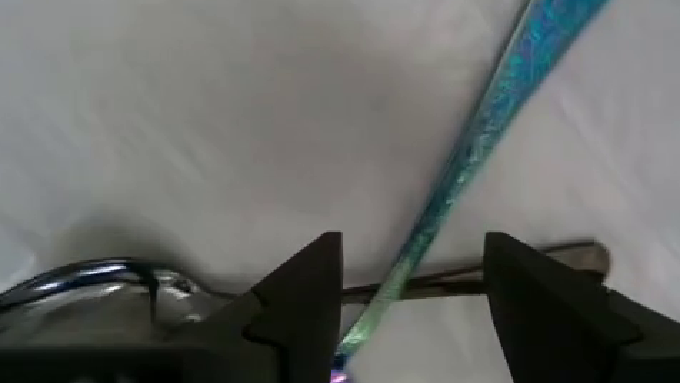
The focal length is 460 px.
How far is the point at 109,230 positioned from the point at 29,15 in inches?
2.07

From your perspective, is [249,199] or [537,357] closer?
[537,357]

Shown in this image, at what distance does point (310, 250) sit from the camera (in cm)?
9.3

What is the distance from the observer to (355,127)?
0.396 feet

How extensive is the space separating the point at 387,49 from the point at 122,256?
0.287 ft

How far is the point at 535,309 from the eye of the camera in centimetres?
7.9

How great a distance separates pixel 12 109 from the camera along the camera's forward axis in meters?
0.11

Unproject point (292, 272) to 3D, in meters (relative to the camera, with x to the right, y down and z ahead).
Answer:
(-0.008, 0.014, 0.084)

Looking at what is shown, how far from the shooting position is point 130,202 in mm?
121

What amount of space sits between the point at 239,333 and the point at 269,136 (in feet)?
0.21

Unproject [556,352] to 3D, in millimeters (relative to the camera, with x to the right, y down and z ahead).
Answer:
(34, 25, 72)

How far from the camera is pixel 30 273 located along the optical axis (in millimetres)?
125

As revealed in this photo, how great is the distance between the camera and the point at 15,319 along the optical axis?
0.12 meters

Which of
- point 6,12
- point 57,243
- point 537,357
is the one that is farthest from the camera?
point 57,243

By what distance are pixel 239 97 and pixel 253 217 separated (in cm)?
3.2

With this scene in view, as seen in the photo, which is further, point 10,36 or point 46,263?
point 46,263

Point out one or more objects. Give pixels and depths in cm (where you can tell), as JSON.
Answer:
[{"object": "black spoon", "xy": [96, 287], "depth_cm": 12.6}, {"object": "teal handle", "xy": [509, 100]}]

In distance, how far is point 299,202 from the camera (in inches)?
4.96
